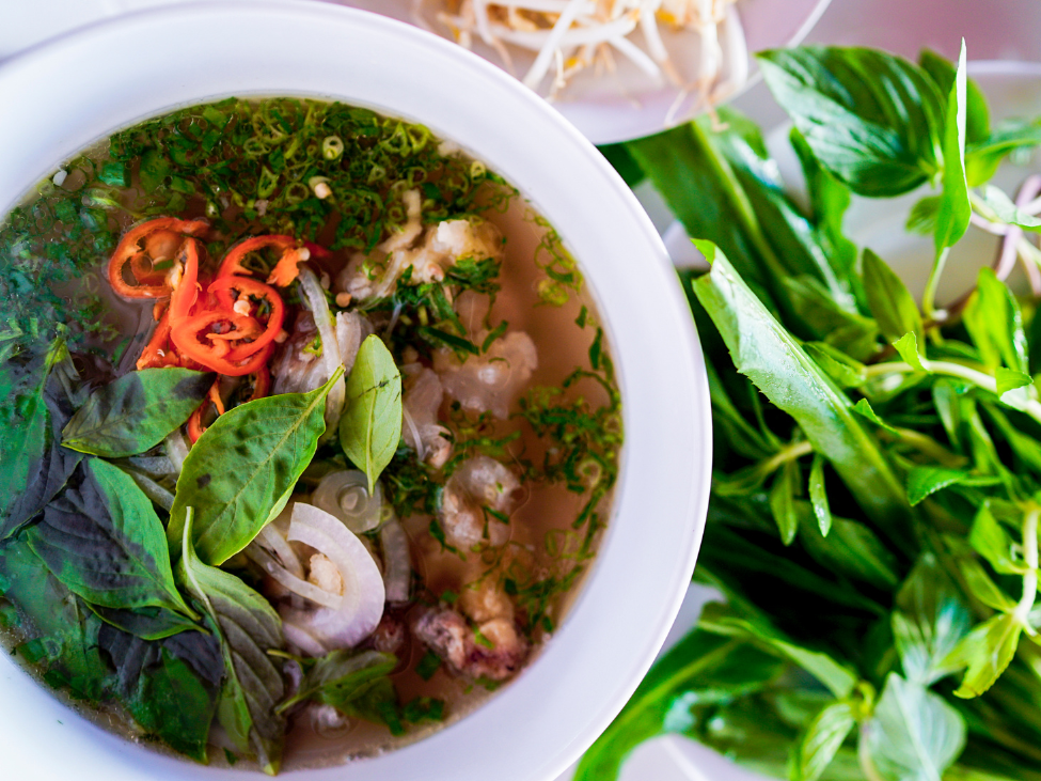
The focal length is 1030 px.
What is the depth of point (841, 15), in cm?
38.8
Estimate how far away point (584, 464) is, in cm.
30.1
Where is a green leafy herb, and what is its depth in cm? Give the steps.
Location: (246, 470)
Edge pixels: (179, 549), (337, 374)
Size in pixels = √((337 - 179)² + (549 - 374)²) = 236 px
True size ≈ 5.9 cm
Depth = focal length · true size / size in pixels = 1030 · 5.9 / 236 = 25.8 cm
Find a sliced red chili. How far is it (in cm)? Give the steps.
Location: (143, 258)
Edge pixels: (115, 291), (180, 220)
Size in pixels = √((180 - 115)² + (291 - 220)²) = 96 px
True size ≈ 2.5 cm
Depth = focal length · true size / size in pixels = 1030 · 2.5 / 96 = 26.8 cm
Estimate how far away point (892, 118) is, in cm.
32.5
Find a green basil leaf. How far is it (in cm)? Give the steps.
Location: (802, 391)
Edge pixels: (697, 244), (907, 528)
Size in pixels = √((907 - 697)² + (528 - 244)²) = 353 px
True size ≈ 9.0 cm
Depth = focal length · true size / size in pixels = 1030 · 9.0 / 353 = 26.3 cm
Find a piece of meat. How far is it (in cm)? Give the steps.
Location: (468, 646)
Edge pixels: (412, 624), (523, 661)
Size in pixels = √((523 - 412)² + (661 - 624)²) = 117 px
True size ≈ 3.3 cm
Depth = focal length · true size / size in pixels = 1030 · 3.3 / 117 = 29.1 cm
